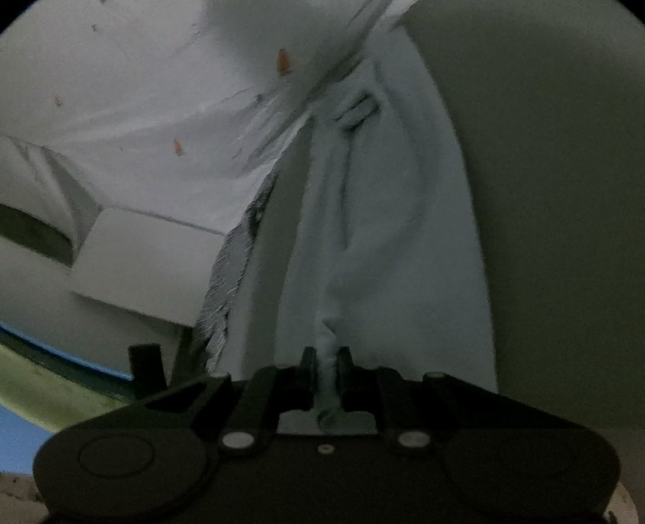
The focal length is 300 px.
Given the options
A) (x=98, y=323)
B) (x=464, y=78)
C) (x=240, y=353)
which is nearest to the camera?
(x=464, y=78)

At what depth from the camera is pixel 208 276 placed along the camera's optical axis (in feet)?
3.161

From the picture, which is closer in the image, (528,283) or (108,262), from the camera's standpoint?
(528,283)

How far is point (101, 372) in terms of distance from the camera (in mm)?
715

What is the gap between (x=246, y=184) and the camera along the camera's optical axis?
902mm

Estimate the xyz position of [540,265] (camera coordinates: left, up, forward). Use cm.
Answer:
(-11.6, 0.7, 13.5)

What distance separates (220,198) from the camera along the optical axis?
3.136 feet

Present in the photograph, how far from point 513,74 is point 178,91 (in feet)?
2.486

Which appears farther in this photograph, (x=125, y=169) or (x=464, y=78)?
(x=125, y=169)

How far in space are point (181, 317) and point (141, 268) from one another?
0.762 feet

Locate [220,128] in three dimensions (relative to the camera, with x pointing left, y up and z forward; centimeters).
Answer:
(29.5, 40.5, 69.9)

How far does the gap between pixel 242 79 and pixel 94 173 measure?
0.748 m

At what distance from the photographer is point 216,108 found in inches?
25.19

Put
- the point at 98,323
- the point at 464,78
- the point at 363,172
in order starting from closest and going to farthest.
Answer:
the point at 464,78
the point at 363,172
the point at 98,323

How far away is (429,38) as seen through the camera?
0.288 metres

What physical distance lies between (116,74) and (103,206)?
1.871ft

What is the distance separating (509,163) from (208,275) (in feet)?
3.165

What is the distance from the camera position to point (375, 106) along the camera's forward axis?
0.349 metres

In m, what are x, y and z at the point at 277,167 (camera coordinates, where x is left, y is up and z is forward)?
(0.156, 0.330, 0.838)

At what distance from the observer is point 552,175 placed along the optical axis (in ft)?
0.440

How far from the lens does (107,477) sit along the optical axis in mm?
33

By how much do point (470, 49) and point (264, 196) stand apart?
0.649m

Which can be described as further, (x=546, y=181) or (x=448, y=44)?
(x=448, y=44)
